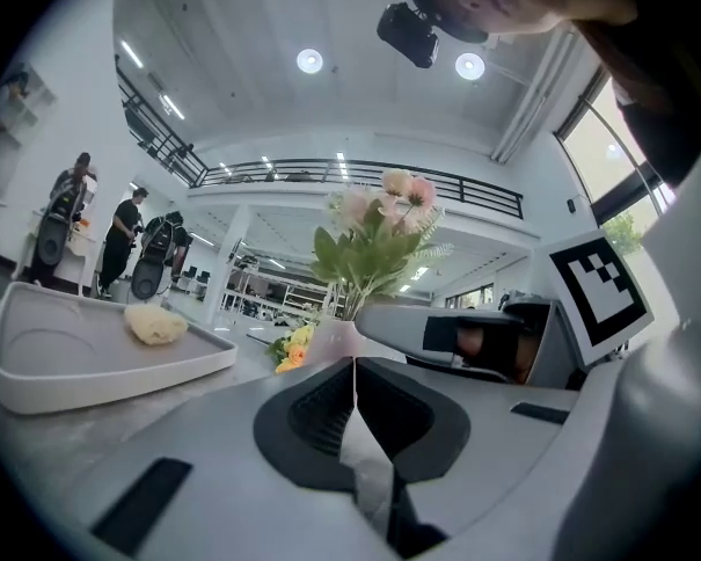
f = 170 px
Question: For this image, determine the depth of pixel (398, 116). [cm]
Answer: 280.9 cm

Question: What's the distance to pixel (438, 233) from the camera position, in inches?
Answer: 97.5 in

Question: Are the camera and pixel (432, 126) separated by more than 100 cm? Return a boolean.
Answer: True

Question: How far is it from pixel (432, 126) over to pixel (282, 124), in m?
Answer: 3.738 m

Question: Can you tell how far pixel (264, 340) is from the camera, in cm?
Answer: 42.0 cm

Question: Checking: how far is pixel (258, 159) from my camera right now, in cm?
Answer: 515.0 cm

